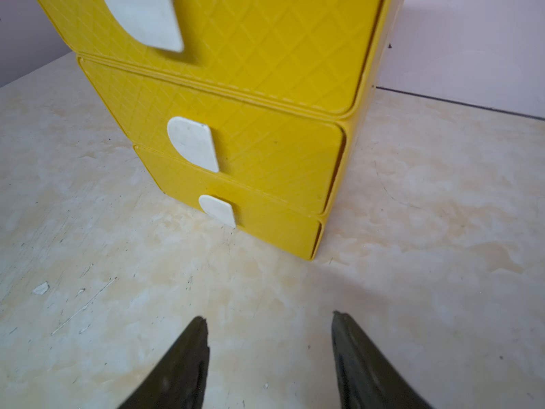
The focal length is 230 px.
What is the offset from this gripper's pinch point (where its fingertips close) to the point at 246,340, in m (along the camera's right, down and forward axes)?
(-0.021, 0.055, 0.093)

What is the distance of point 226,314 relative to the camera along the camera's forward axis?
0.201m

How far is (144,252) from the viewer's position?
23.6 centimetres

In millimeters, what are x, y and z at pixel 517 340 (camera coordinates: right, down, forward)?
(191, 98, 184)

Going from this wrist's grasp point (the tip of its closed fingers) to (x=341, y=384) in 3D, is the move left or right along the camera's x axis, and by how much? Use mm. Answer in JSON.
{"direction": "right", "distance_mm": 27}

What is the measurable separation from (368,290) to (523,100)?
1.319 ft

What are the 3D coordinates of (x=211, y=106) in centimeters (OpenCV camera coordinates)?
(-3.5, -5.2, 12.7)

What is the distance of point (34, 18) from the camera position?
48.6cm

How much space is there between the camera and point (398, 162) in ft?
0.954

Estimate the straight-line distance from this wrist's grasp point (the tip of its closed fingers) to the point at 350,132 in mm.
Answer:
87

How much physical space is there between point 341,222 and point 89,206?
0.292 meters

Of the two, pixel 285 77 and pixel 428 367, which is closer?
pixel 285 77

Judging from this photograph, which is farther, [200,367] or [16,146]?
[16,146]

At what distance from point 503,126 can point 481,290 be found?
0.812ft

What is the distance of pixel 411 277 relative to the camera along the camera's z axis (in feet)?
0.697

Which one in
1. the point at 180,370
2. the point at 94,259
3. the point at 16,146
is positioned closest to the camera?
the point at 180,370

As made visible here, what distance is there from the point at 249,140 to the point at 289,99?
0.128ft

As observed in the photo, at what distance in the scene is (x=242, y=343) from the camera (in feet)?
0.620

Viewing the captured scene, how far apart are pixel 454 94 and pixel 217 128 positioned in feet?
1.443

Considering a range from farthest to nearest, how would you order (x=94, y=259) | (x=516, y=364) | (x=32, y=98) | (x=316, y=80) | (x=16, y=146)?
1. (x=32, y=98)
2. (x=16, y=146)
3. (x=94, y=259)
4. (x=516, y=364)
5. (x=316, y=80)

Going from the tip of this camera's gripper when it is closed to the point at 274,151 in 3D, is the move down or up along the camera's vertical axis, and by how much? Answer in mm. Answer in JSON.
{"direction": "up", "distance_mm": 76}

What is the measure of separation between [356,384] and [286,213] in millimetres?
112

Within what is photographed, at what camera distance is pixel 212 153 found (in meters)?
0.151

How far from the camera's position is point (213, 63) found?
0.344 feet

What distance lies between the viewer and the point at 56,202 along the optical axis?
275mm

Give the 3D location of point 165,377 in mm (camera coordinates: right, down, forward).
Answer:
(-29, 44, 64)

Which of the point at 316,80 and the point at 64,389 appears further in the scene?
the point at 64,389
